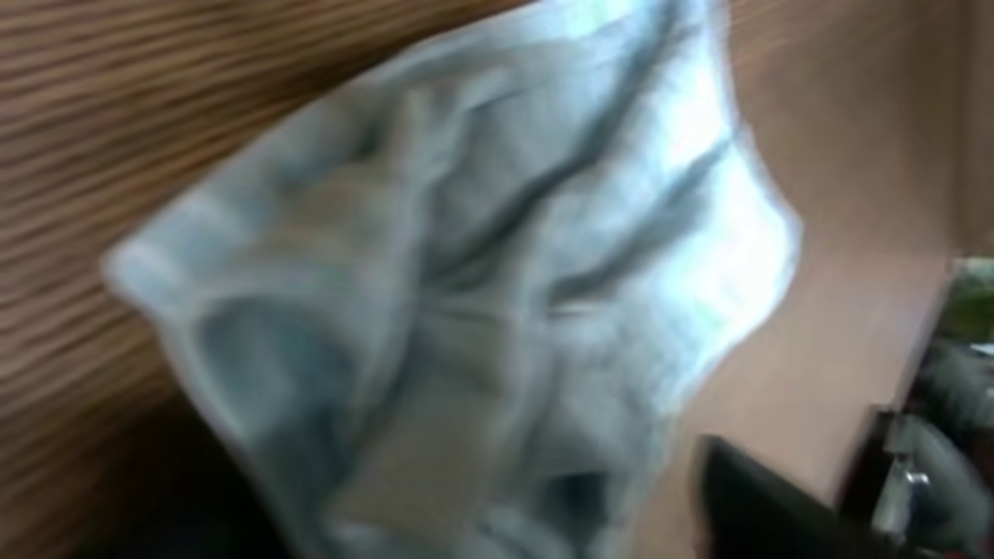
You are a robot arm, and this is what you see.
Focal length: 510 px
Relative to the camera, the garment at pixel x=451, y=288 sits at a depth of 110 millimetres.
Seen from the wrist camera, the garment at pixel x=451, y=288 is offset from the fingertips by 10 millimetres to the left.
Relative to where the jaws point in the wrist view, the garment at pixel x=451, y=288 is 22 millimetres up.
